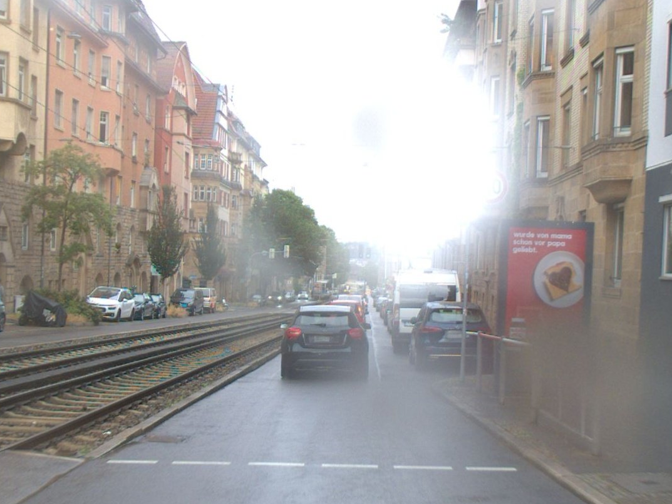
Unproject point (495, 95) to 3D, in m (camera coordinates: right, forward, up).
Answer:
(7.20, 46.19, 6.73)

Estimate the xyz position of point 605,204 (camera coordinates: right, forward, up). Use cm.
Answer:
(674, 2546, 113)

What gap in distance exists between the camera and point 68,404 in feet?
48.2

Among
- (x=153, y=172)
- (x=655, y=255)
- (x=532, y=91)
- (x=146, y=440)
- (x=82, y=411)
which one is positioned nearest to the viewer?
(x=146, y=440)

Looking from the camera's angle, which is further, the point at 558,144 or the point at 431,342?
the point at 558,144

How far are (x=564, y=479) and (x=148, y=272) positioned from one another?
237ft

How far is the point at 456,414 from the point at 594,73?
13.9m

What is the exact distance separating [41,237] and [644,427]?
45.9m

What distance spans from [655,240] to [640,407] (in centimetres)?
827

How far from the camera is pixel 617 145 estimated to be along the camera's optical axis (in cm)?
2298

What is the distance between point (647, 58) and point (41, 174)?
29446 millimetres

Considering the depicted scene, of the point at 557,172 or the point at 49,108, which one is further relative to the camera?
the point at 49,108

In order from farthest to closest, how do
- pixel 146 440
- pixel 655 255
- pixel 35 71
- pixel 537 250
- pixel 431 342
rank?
1. pixel 35 71
2. pixel 431 342
3. pixel 655 255
4. pixel 537 250
5. pixel 146 440

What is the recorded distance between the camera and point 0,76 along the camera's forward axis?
49138 millimetres

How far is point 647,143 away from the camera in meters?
21.8

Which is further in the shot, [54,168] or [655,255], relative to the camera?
[54,168]

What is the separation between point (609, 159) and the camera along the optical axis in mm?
23109

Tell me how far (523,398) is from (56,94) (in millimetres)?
44936

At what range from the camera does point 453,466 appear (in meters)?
9.16

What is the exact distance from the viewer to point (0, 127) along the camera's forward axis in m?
45.2

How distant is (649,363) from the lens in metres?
20.9

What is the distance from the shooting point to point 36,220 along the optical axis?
5179 cm

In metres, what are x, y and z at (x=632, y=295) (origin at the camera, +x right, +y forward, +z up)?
(6.56, 22.49, -0.92)
